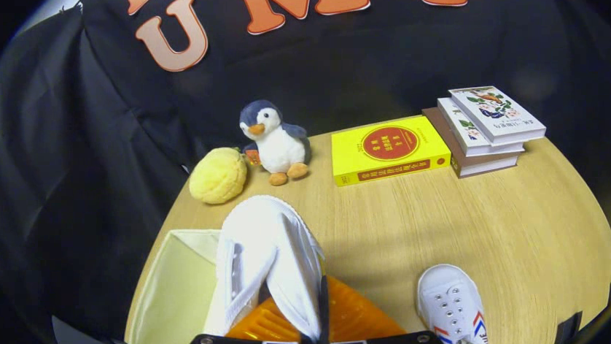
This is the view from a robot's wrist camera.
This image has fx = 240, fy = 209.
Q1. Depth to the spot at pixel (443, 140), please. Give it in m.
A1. 0.478 metres, roughly.

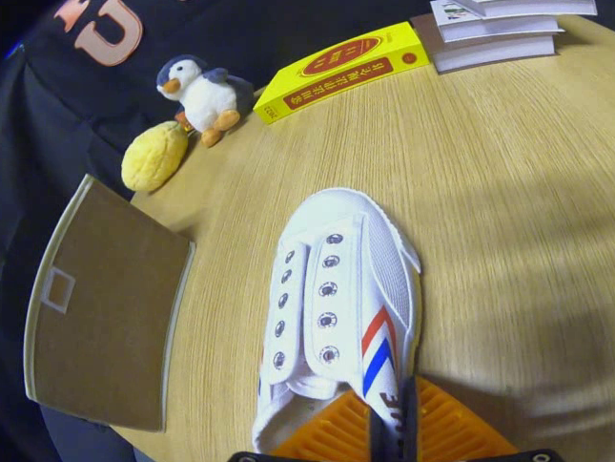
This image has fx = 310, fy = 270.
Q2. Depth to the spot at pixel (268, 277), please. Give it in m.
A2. 0.265 metres, roughly.

